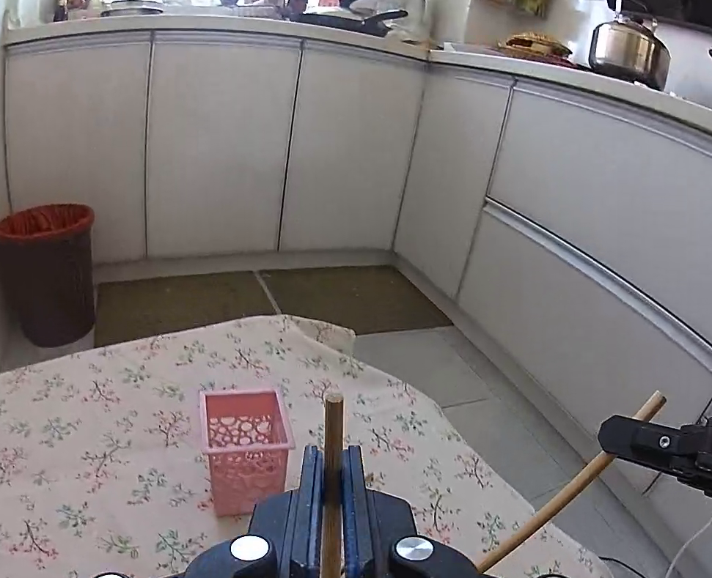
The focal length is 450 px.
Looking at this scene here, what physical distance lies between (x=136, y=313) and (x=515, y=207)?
98.7cm

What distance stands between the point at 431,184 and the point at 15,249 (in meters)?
1.11

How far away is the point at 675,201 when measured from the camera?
0.64 m

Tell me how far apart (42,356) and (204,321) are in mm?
432

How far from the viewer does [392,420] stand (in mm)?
540

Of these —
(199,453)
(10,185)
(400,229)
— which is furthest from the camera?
(400,229)

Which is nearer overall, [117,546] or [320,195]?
[117,546]

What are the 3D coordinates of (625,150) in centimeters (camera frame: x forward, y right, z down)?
(72.7, 51.2, -28.1)

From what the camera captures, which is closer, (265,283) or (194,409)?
(194,409)

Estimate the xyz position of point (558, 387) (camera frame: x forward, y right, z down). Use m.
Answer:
(0.923, 0.455, 0.207)

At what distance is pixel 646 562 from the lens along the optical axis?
2.065 feet

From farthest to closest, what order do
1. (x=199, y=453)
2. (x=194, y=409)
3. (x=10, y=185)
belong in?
(x=10, y=185) → (x=194, y=409) → (x=199, y=453)

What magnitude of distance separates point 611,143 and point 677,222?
21.0 cm

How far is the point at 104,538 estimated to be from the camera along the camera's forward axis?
0.32 m

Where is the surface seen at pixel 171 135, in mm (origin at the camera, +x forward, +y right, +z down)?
(1072, -474, -417)

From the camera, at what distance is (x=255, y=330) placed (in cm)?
64.0

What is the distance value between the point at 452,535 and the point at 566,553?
134mm

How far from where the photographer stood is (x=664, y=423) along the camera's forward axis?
0.66 meters

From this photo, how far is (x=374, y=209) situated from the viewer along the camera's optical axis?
144.7 cm

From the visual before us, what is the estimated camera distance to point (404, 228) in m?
1.47

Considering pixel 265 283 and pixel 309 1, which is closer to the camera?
pixel 265 283

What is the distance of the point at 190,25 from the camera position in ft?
3.10

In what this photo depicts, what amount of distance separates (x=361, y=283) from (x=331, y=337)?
717 mm
